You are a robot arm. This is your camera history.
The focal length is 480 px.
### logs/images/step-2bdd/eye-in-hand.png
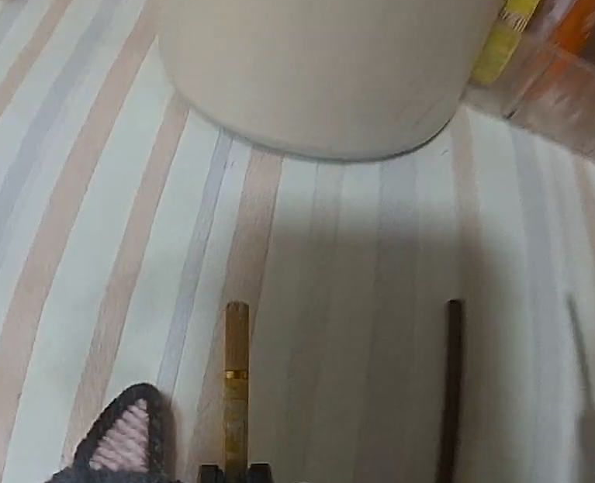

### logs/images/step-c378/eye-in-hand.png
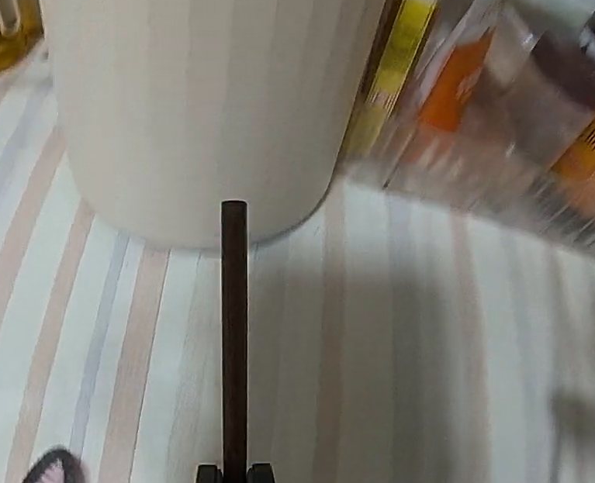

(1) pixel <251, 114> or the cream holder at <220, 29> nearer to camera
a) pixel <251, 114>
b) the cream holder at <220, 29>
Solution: b
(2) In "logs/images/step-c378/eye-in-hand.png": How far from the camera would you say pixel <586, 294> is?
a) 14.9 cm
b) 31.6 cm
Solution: b
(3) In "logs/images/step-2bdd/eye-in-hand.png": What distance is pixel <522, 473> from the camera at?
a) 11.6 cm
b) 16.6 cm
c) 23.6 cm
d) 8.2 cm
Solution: b
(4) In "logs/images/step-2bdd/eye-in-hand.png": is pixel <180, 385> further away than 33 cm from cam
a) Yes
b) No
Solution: b
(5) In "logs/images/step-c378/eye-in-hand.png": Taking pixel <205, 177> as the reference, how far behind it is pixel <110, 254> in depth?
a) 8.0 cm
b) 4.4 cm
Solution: b
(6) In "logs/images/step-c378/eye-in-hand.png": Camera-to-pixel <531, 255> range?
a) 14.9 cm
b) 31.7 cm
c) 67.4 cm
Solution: b
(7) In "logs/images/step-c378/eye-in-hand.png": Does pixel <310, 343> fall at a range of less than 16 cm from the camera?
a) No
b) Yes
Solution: a
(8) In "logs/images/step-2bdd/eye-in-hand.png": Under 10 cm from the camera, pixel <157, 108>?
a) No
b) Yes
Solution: a
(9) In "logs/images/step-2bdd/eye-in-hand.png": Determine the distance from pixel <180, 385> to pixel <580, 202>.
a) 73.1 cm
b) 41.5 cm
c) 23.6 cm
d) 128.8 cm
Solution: c
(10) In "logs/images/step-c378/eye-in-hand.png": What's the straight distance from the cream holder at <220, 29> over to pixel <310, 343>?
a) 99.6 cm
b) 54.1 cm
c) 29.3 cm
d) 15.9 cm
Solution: d
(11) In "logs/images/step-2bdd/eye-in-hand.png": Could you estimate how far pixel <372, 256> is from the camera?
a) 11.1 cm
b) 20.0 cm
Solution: b
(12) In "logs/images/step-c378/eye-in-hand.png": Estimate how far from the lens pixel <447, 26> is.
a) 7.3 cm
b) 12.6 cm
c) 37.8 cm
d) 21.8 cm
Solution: d
